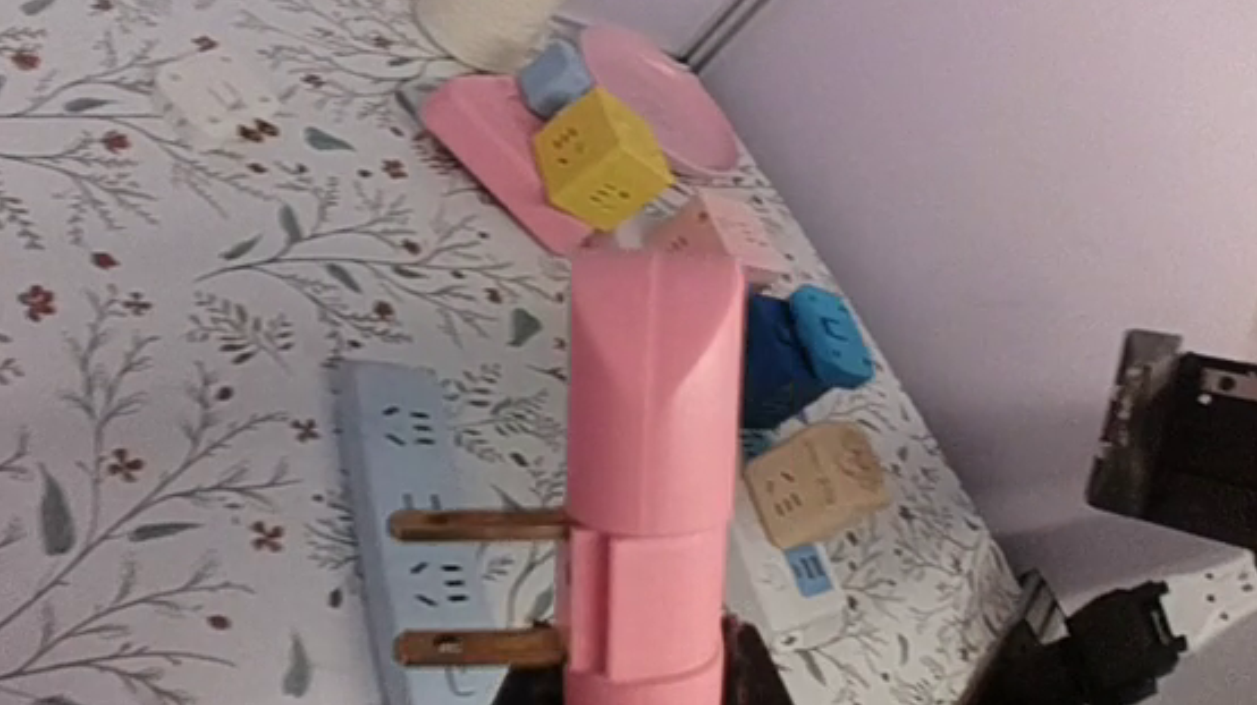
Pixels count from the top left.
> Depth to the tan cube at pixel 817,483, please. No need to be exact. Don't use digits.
Forty centimetres
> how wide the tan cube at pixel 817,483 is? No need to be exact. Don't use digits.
Seven centimetres
